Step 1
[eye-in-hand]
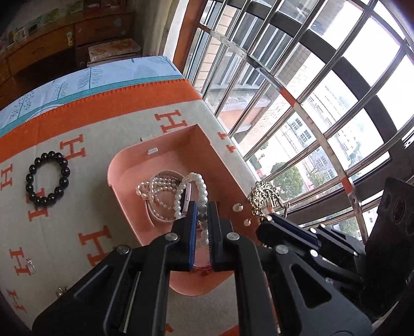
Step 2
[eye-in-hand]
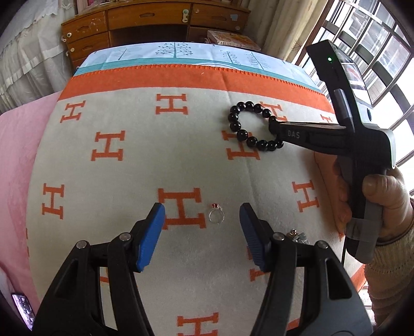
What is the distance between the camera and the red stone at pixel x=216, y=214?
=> 6.4 inches
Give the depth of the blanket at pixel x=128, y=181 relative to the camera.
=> 6.3 inches
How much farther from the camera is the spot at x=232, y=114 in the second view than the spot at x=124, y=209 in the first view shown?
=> 1.4 inches
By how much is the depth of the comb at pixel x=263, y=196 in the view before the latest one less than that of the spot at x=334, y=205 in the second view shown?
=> 1.1 inches
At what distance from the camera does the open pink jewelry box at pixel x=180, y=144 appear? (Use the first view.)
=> 9.2 inches
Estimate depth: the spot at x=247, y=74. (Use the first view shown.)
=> 20.3 inches
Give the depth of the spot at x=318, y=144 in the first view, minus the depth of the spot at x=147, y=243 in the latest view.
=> 10.4 inches
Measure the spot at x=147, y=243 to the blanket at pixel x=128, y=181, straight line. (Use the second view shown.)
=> 4.0 inches
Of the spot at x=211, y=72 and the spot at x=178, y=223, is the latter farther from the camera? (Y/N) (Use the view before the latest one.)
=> N
